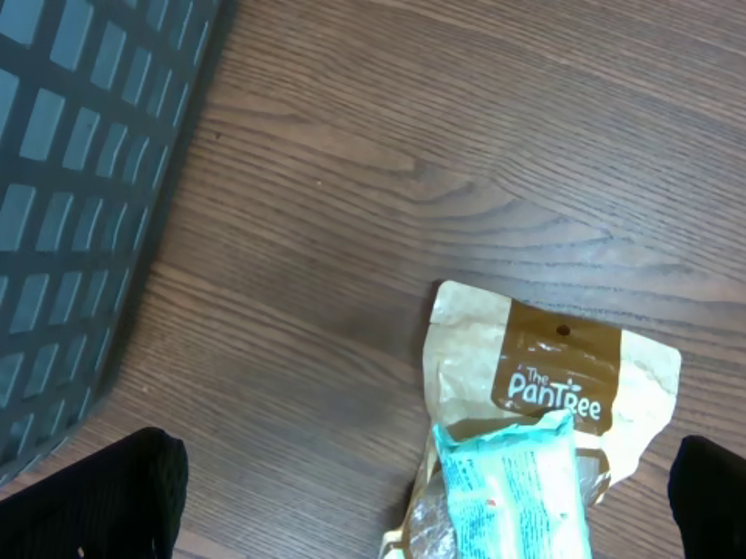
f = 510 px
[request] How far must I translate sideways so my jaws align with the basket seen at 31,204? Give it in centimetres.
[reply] 14.2 to the left
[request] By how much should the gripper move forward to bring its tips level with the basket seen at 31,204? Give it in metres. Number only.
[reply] 0.105
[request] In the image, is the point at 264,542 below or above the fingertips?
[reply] Below
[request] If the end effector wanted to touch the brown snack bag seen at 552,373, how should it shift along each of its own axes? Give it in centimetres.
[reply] 7.4 to the right, then 9.9 down, then 16.1 forward
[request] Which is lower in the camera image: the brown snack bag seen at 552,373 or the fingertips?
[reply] The fingertips
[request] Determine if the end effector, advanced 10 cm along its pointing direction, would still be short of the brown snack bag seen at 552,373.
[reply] Yes
